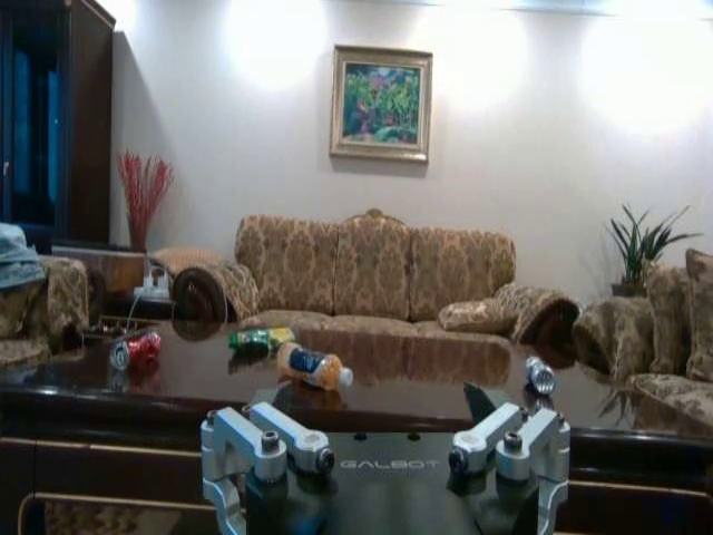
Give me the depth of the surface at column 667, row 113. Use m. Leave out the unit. 2.83
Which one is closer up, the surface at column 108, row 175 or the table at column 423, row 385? table at column 423, row 385
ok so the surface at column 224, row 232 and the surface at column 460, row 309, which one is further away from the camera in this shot surface at column 224, row 232
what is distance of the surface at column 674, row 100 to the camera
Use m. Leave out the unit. 2.83
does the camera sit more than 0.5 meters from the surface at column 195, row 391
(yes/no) Yes
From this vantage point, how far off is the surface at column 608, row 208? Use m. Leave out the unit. 2.87
